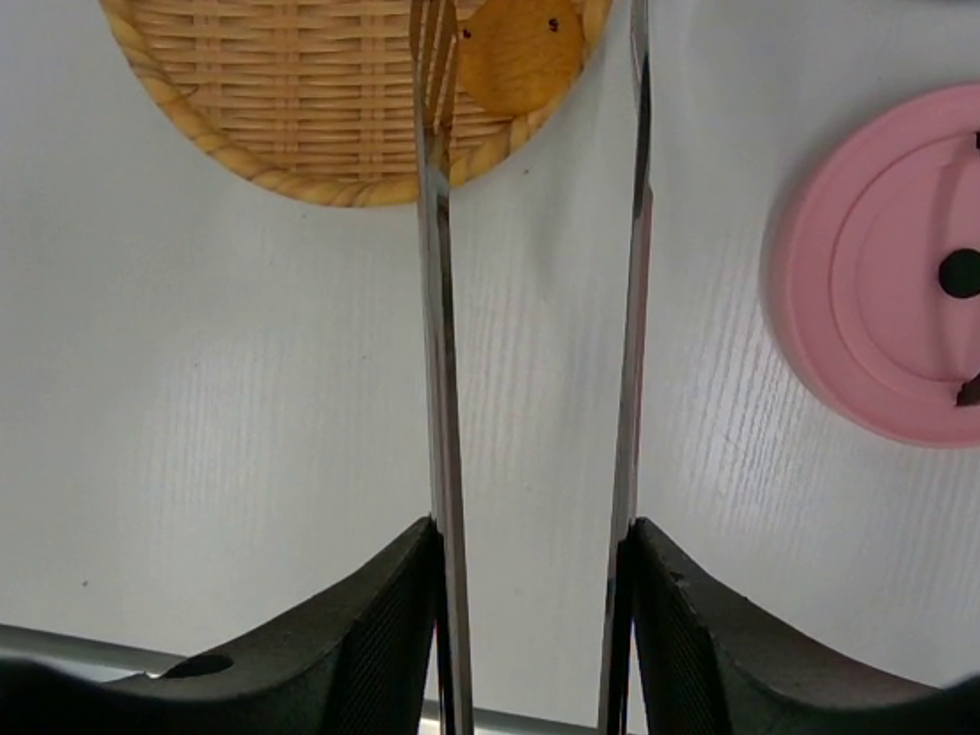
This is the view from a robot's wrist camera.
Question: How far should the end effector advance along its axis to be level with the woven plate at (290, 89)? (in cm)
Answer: roughly 17 centimeters

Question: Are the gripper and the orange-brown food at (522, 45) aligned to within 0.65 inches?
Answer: nope

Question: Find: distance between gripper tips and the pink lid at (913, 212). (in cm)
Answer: roughly 18 centimeters

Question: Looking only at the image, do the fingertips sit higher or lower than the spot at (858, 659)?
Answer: higher

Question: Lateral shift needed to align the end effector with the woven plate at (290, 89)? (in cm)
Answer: 9 centimeters to the left

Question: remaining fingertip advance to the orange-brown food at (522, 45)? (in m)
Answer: roughly 0.16 meters

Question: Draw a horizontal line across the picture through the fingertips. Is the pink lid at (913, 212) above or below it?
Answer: above

